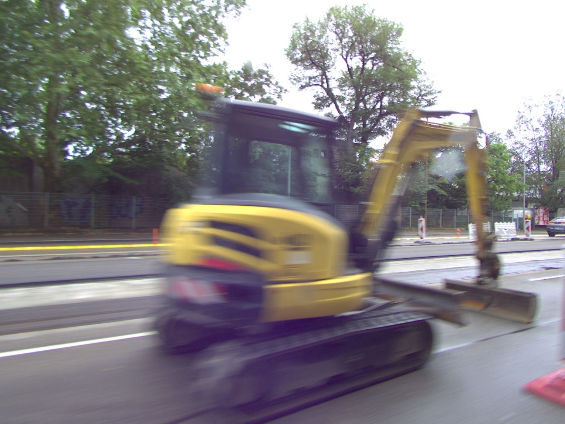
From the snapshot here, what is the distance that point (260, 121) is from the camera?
3921mm

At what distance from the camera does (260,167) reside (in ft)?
11.2

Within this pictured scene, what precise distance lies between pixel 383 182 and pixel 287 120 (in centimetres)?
140

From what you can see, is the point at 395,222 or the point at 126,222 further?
the point at 126,222

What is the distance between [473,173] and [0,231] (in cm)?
2427

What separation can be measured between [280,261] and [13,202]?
90.8 ft

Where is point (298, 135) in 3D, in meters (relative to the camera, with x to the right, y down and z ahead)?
(0.20, -0.90, 4.49)

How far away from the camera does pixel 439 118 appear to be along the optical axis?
16.9ft

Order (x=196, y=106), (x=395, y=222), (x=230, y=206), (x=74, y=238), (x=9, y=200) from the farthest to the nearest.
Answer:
(x=9, y=200) > (x=74, y=238) > (x=395, y=222) > (x=196, y=106) > (x=230, y=206)

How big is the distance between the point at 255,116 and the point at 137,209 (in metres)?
25.4

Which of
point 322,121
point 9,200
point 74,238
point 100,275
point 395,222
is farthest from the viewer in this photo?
point 9,200

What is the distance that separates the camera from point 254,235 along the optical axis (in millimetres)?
3179

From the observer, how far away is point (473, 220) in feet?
19.2

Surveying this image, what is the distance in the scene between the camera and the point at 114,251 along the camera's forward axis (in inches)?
461

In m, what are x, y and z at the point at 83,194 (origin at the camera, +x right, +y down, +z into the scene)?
(-15.04, -1.27, 27.23)

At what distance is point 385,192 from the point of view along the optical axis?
14.1 feet

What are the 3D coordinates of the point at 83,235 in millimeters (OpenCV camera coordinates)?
(-11290, 1275, 20431)

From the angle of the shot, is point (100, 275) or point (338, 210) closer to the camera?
point (338, 210)

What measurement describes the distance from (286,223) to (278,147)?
91 centimetres

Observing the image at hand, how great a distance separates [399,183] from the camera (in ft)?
15.1

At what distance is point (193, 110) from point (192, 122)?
0.13 metres

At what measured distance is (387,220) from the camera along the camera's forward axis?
4.34 metres

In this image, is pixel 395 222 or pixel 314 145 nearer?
pixel 314 145
